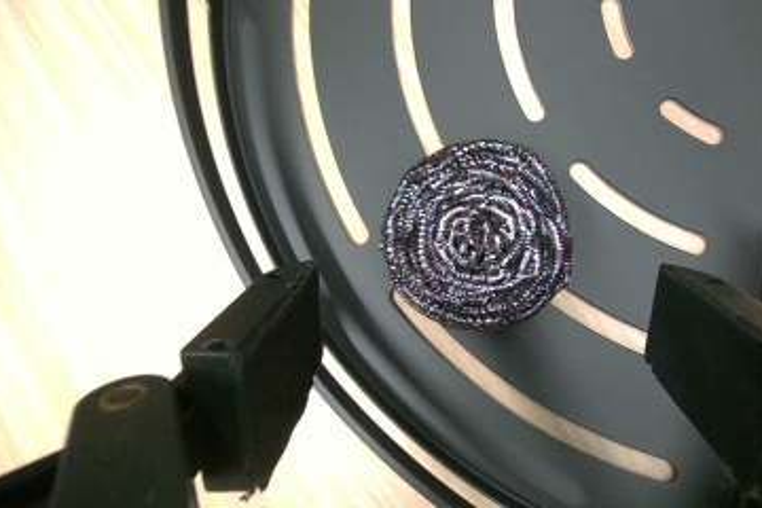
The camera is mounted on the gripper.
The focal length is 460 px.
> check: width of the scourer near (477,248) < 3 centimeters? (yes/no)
No.
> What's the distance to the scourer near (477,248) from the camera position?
Roughly 13.4 centimeters.
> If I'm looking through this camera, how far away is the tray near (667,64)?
The depth is 17.1 centimeters.
